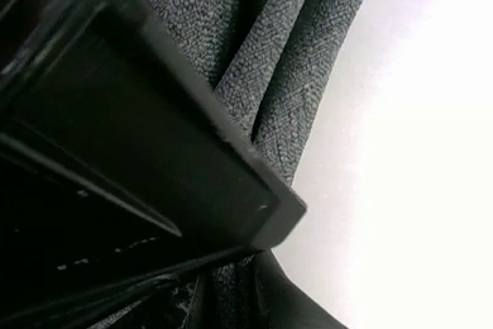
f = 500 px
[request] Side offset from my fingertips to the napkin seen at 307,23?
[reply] right 1.9 centimeters
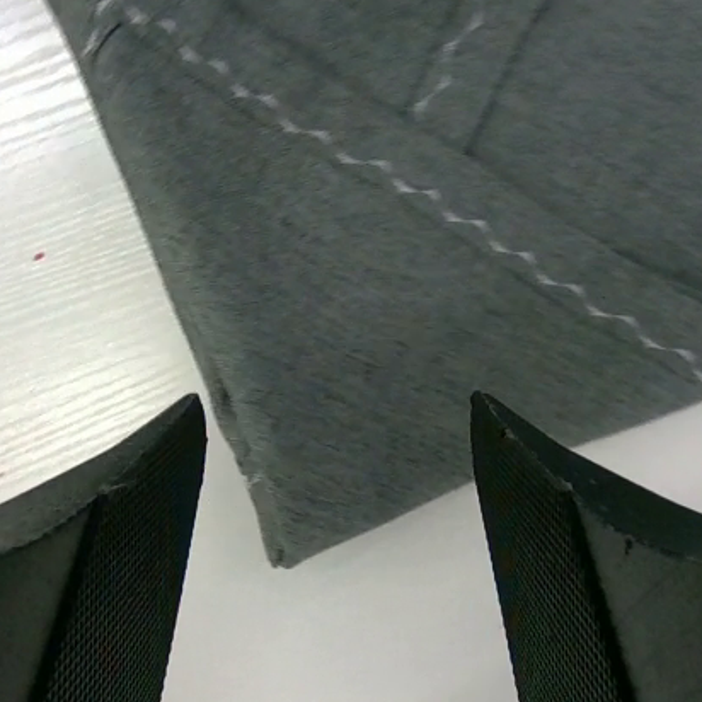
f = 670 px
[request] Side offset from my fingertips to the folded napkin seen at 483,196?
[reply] right 5.3 centimeters
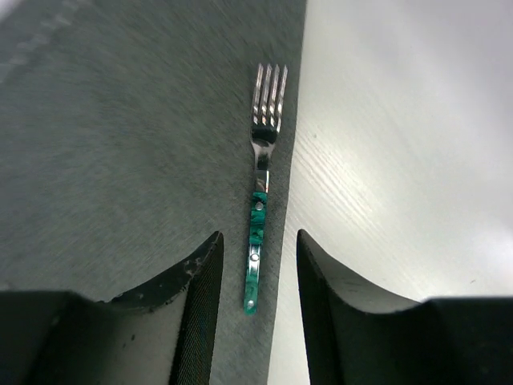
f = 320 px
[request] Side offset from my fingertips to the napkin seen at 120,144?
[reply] left 11.1 centimeters
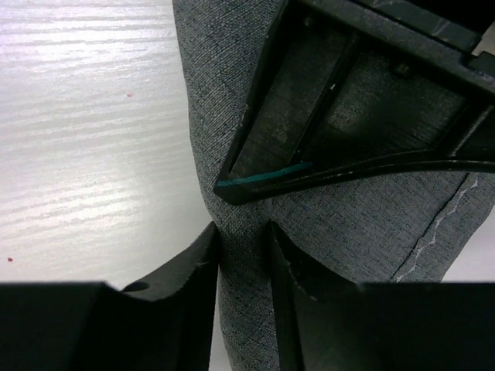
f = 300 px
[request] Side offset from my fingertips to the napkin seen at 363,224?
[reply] right 7.0 centimeters
